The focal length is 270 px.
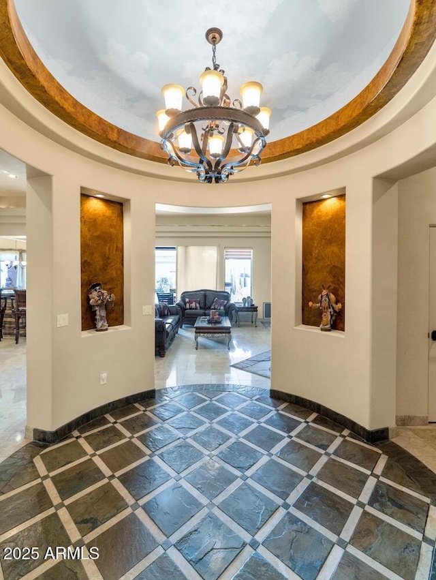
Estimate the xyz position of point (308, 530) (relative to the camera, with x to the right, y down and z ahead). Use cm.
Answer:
(56, 149, 169)

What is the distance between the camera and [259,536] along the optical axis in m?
1.65

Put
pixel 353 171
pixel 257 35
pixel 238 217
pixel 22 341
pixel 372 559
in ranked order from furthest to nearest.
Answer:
1. pixel 238 217
2. pixel 22 341
3. pixel 353 171
4. pixel 257 35
5. pixel 372 559

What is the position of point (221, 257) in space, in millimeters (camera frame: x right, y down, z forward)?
(128, -1091, 9289)

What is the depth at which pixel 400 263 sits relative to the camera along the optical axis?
279cm

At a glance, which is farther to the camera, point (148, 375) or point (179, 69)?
point (148, 375)

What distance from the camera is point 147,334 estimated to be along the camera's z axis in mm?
3477

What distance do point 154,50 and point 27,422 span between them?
135 inches

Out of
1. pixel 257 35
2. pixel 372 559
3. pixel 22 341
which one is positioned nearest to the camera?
pixel 372 559

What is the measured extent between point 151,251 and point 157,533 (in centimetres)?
270

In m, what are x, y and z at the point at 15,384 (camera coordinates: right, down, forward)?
(-2.94, 1.36, 3.95)

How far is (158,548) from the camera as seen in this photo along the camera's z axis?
5.12 feet

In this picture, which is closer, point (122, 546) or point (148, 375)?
point (122, 546)

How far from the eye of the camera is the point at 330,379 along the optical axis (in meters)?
2.99

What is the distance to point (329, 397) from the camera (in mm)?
3014

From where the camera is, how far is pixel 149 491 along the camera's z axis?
6.51 ft

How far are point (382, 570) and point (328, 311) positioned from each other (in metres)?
2.09

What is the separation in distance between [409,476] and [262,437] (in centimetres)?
119

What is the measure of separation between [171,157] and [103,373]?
7.82ft

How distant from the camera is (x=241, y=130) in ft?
6.81

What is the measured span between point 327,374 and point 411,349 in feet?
2.91

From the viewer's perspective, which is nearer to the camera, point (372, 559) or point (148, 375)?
point (372, 559)

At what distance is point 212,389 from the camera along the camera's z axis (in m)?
3.79
